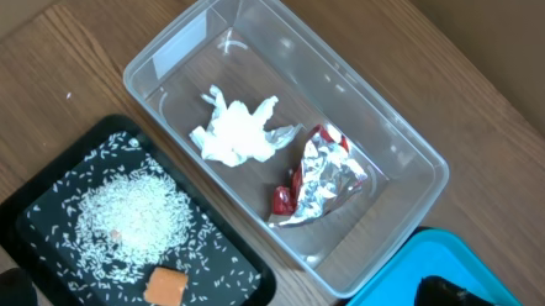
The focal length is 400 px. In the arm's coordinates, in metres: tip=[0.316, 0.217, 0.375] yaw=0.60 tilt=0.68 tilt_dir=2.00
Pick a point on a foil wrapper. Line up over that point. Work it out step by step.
Foil wrapper: pixel (329, 177)
Going straight down, the gripper lands at: (179, 244)
Offset right in the picture ≈ 0.160 m
Offset up in the picture ≈ 0.077 m
Picture right, in the arm's axes = (cos(yaw), sin(yaw)) = (cos(0.60), sin(0.60)) = (0.825, 0.565)
Picture up, in the arm's axes = (-sin(yaw), cos(yaw)) = (-0.565, 0.825)
Move = offset right · picture right + offset up · picture up = 0.160 · (0.825, 0.565) + 0.077 · (-0.565, 0.825) = (0.088, 0.154) m
Goal = tip + move = (0.316, 0.217) + (0.088, 0.154) = (0.404, 0.371) m
Length of the move = √(0.088² + 0.154²) = 0.177 m
Lined up before the move (within 0.02 m)? 0.177 ≥ 0.02, so no
